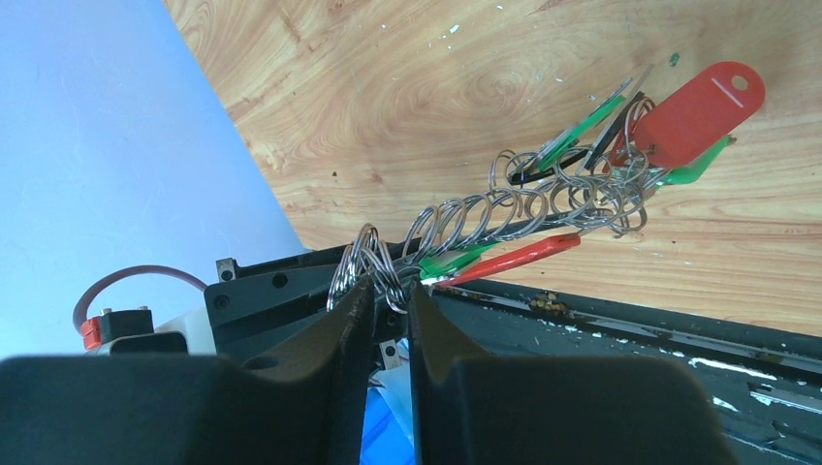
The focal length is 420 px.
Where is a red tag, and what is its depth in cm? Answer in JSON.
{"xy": [720, 97], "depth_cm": 14.3}
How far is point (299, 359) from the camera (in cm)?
7.4
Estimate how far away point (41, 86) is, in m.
0.591
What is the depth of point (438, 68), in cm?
29.9
